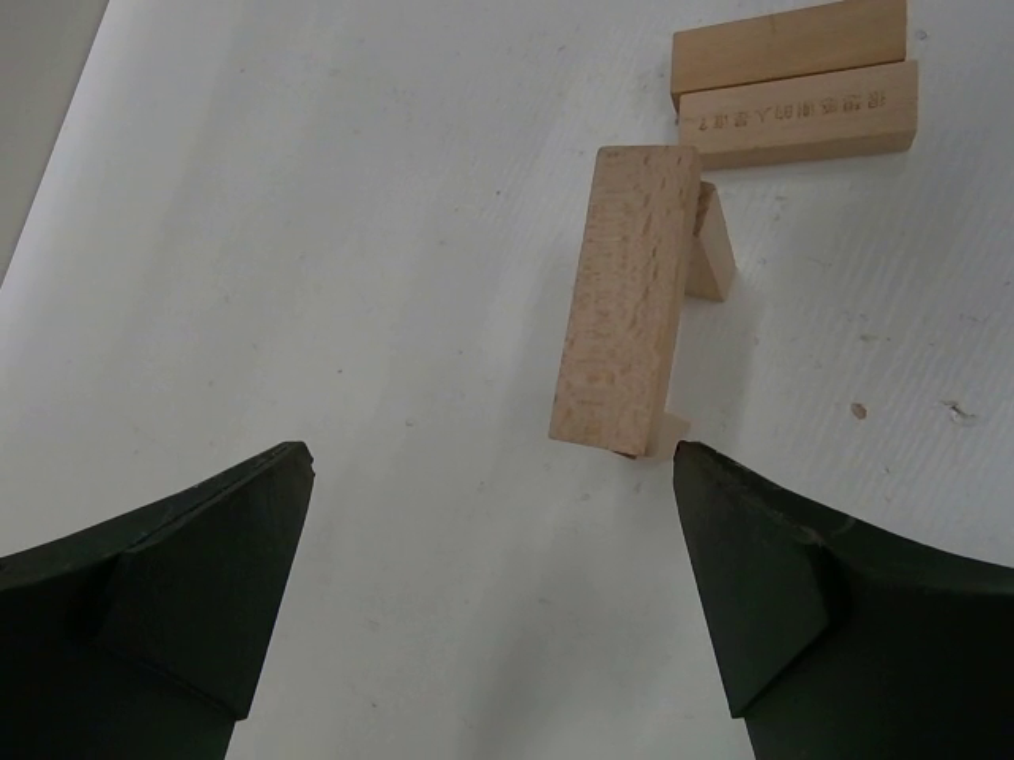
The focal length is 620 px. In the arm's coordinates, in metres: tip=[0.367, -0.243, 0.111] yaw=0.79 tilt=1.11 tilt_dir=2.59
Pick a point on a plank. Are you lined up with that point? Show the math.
Plank: pixel (857, 32)
Spot straight below the gripper: (602, 470)
Offset right in the picture ≈ 0.098 m
Offset up in the picture ≈ 0.140 m
Picture right, in the arm's axes = (cos(yaw), sin(yaw)) = (cos(0.79), sin(0.79)) = (0.704, 0.710)
Picture up, in the arm's axes = (-sin(yaw), cos(yaw)) = (-0.710, 0.704)
Move = offset right × picture right + offset up × picture up = 0.098 × (0.704, 0.710) + 0.140 × (-0.710, 0.704) = (-0.030, 0.168) m
Target = tip + move = (0.367, -0.243) + (-0.030, 0.168) = (0.337, -0.075) m
Distance to move = √((-0.030)² + 0.168²) = 0.171 m
Lined up (within 0.02 m)? 0.171 ≥ 0.02, so no
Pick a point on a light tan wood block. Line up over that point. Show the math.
Light tan wood block: pixel (642, 206)
Spot straight below the gripper: (602, 470)
Offset right in the picture ≈ 0.039 m
Offset up in the picture ≈ 0.059 m
Picture right, in the arm's axes = (cos(yaw), sin(yaw)) = (cos(0.79), sin(0.79)) = (0.704, 0.710)
Picture up, in the arm's axes = (-sin(yaw), cos(yaw)) = (-0.710, 0.704)
Move = offset right × picture right + offset up × picture up = 0.039 × (0.704, 0.710) + 0.059 × (-0.710, 0.704) = (-0.014, 0.069) m
Target = tip + move = (0.367, -0.243) + (-0.014, 0.069) = (0.353, -0.174) m
Distance to move = √((-0.014)² + 0.069²) = 0.070 m
Lined up already (within 0.02 m)? 0.070 ≥ 0.02, so no
